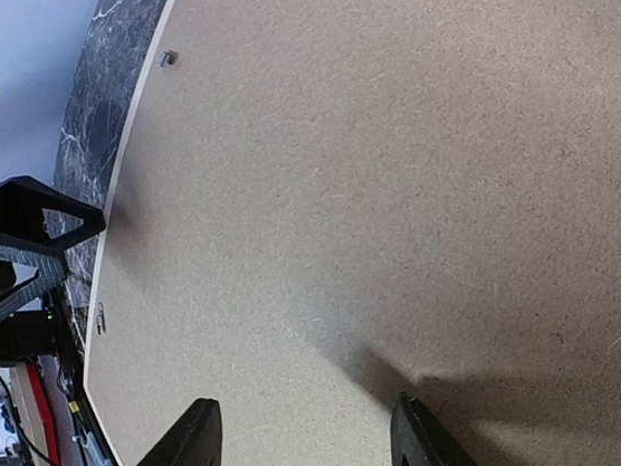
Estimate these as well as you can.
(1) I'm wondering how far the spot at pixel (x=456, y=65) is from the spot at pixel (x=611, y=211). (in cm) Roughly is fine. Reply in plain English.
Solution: Going straight from the spot at pixel (x=611, y=211) to the spot at pixel (x=456, y=65) covers 6cm.
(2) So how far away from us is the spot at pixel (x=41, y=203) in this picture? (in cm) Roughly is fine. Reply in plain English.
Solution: The distance from the camera to the spot at pixel (x=41, y=203) is 22cm.
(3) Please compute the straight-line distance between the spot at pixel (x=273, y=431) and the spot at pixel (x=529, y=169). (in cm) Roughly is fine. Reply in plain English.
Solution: The distance from the spot at pixel (x=273, y=431) to the spot at pixel (x=529, y=169) is 13cm.
